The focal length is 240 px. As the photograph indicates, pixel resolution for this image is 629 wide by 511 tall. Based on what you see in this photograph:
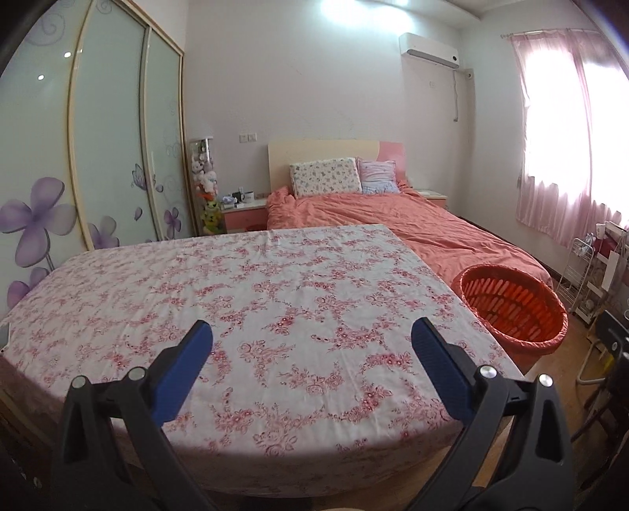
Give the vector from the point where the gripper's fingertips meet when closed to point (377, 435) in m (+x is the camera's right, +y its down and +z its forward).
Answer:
(0.061, 0.132, 0.044)

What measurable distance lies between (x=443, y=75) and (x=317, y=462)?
3622 mm

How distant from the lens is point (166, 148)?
1.701m

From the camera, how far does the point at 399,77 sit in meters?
2.114

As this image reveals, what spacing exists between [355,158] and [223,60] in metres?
1.812

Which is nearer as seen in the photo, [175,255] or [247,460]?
[247,460]

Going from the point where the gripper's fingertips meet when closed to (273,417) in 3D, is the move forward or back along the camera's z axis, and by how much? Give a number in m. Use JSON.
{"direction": "forward", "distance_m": 0.068}

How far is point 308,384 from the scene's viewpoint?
0.780 ft

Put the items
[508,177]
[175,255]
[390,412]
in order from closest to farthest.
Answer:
[390,412] < [175,255] < [508,177]

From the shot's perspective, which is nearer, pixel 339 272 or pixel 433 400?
pixel 433 400

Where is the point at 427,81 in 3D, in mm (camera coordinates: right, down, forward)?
(1415, -2167, 2155)

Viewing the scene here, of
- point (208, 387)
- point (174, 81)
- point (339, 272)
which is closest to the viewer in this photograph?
point (208, 387)

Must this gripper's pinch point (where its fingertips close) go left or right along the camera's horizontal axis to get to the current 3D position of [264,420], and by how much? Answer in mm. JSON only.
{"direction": "left", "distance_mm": 47}

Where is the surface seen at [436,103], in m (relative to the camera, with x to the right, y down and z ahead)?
(1.550, -1.923, 2.295)

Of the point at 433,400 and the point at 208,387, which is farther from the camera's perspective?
the point at 208,387

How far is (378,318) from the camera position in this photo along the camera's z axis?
33.1 centimetres

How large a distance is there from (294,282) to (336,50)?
2746 mm

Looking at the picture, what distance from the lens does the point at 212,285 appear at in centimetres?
42.6

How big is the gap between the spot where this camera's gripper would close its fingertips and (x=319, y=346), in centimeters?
17.7

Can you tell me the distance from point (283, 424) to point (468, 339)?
10.18 inches

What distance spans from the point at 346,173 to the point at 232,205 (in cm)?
113.9

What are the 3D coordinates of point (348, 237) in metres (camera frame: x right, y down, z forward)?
(0.093, -0.051, 0.620)

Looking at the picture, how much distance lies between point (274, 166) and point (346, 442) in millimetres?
2402

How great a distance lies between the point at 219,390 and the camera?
0.733 ft

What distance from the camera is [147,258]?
21.47 inches

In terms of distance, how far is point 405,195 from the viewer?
7.256ft

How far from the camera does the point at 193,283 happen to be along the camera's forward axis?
1.417 ft
